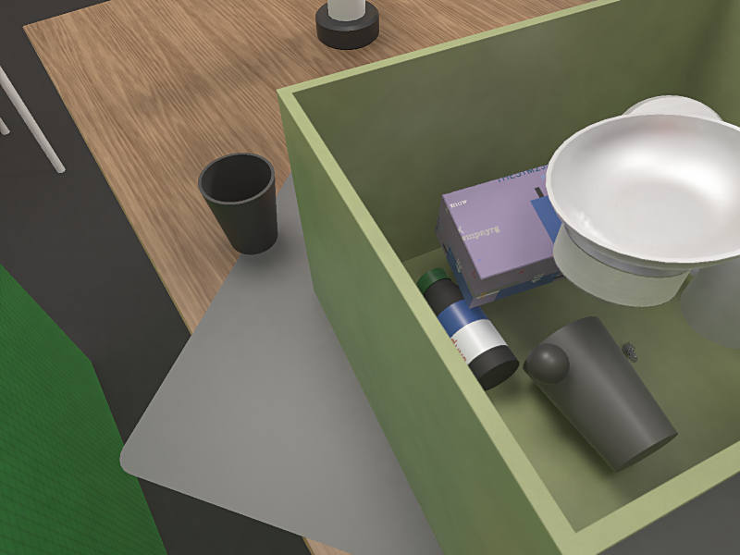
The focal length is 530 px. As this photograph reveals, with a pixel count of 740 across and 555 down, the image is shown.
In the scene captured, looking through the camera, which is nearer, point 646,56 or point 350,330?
point 350,330

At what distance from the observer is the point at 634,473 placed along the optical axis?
0.399 m

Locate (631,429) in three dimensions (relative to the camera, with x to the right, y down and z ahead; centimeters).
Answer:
(17.7, 10.3, 35.8)

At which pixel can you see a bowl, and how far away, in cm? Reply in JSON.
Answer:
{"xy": [652, 189], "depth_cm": 35.6}

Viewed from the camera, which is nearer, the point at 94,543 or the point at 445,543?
the point at 445,543

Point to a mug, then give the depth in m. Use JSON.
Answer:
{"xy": [714, 302], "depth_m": 0.443}

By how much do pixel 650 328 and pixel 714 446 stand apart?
0.354ft

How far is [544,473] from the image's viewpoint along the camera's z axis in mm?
401

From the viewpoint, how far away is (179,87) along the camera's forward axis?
73.1 cm

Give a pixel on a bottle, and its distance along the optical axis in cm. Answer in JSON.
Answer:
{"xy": [468, 330], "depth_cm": 42.9}

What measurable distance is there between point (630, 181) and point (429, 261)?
20.9cm

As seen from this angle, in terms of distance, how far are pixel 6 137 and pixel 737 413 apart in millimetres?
2447

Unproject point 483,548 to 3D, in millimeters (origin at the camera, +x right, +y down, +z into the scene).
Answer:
(57, 136, 266)

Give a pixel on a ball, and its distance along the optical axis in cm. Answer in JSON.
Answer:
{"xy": [548, 363], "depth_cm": 36.7}

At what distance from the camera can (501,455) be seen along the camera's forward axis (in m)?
0.194

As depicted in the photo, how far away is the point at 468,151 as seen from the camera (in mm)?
450

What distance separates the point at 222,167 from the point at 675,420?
45.6cm

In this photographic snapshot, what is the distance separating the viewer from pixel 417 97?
38.3 centimetres

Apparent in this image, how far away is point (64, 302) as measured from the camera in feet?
5.137

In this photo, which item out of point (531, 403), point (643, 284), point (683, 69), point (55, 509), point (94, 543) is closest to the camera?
point (643, 284)

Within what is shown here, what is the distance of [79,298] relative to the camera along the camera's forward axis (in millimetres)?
1575
